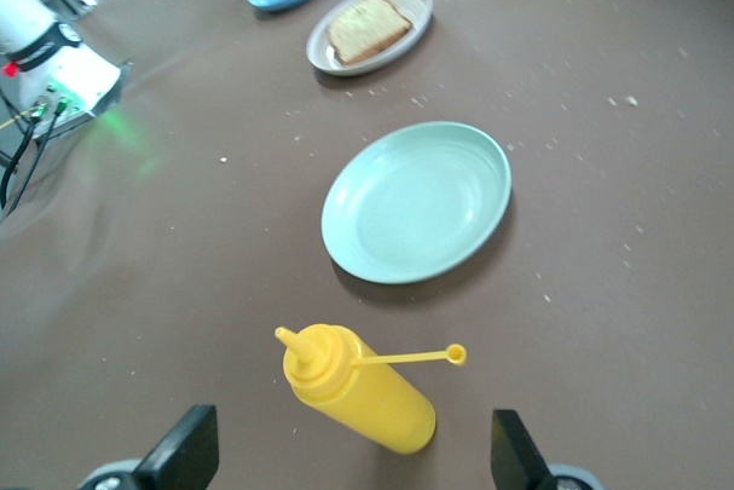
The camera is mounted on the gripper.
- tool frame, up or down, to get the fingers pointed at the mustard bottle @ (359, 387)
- down
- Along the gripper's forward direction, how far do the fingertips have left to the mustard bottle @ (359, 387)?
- around 9.2 centimetres
